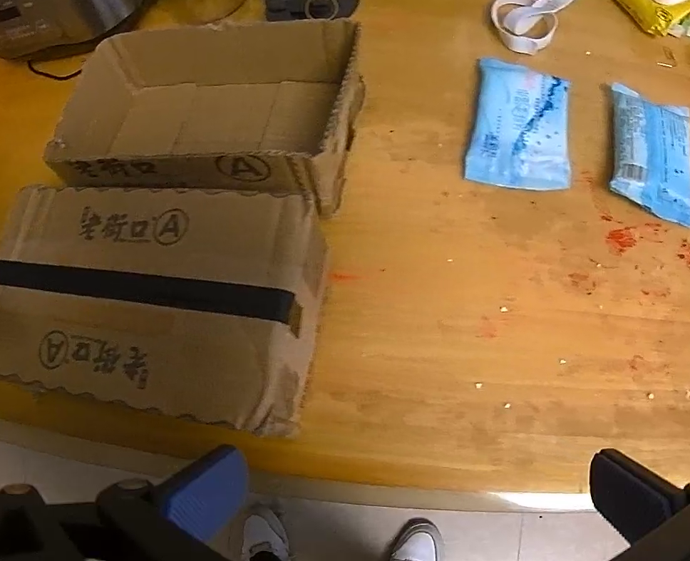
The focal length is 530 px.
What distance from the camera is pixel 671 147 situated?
1.142 feet

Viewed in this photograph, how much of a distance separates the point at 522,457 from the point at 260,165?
24.6cm

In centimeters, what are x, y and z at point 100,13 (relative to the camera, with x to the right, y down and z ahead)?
(-24.5, -26.1, 43.0)

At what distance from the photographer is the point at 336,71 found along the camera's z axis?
1.337 feet

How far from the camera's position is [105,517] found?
0.251 ft

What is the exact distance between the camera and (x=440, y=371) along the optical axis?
331 mm

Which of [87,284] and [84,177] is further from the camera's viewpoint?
[84,177]

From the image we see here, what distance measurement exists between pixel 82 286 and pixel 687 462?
1.322ft

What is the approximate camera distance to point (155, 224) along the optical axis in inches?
11.66

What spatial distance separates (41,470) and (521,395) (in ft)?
3.965

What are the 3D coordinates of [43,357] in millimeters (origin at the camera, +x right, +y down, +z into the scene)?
(-180, 41, 275)

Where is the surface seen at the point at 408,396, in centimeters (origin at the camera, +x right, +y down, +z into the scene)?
(4.0, 7.3, 32.8)

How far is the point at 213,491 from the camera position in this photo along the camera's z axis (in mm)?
106

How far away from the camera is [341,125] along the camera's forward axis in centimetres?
35.1

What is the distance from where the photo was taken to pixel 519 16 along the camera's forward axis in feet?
1.353

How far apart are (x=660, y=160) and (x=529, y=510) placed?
0.273 meters

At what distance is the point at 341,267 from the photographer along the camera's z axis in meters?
0.366

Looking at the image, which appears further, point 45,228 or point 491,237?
point 491,237

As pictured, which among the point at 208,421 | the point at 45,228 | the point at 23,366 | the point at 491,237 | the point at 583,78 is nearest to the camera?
the point at 208,421

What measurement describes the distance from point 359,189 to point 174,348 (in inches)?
7.35

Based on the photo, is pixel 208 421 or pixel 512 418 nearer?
pixel 208 421

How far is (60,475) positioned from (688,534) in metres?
1.315

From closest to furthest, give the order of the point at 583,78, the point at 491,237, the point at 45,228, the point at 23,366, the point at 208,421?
1. the point at 208,421
2. the point at 23,366
3. the point at 45,228
4. the point at 491,237
5. the point at 583,78
